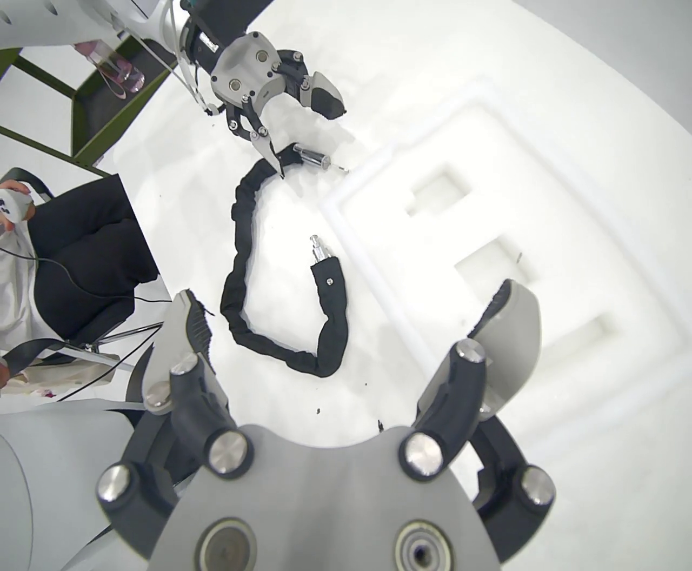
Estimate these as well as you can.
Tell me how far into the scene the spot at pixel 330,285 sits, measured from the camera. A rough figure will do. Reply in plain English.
I'd estimate 30 centimetres.
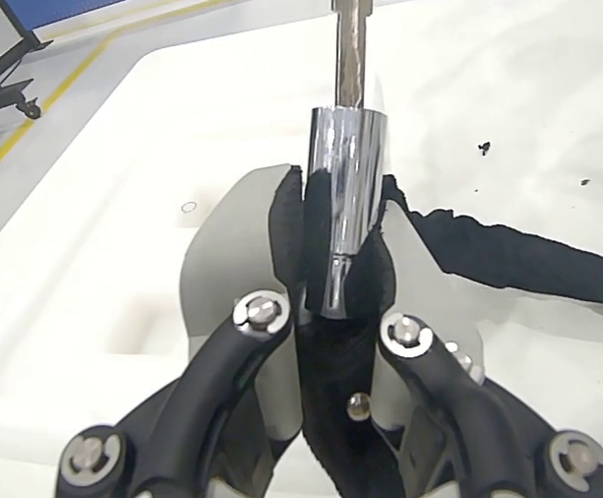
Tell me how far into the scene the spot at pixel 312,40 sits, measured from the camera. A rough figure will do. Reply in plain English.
I'd estimate 54 centimetres.
